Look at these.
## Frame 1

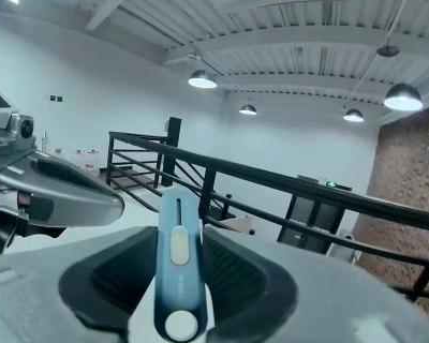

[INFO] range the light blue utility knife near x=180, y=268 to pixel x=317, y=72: 4.87 m
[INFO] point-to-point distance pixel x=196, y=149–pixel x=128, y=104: 2.67 m
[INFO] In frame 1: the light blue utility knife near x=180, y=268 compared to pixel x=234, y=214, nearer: the light blue utility knife near x=180, y=268
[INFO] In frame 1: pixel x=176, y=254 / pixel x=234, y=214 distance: 6.14 m
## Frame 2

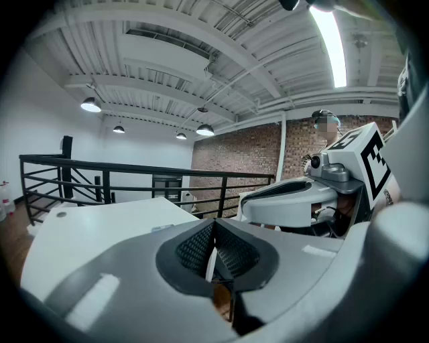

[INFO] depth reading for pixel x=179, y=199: 6.44 m
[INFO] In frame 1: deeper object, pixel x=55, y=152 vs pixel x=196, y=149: pixel x=196, y=149
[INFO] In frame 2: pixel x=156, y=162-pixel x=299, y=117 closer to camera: pixel x=299, y=117
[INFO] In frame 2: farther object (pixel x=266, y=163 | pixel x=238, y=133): pixel x=238, y=133
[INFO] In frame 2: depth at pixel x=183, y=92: 2.45 m
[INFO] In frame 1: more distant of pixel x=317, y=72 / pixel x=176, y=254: pixel x=317, y=72
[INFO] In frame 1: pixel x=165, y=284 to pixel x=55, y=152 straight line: 3.19 m
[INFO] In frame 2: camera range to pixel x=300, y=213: 0.07 m
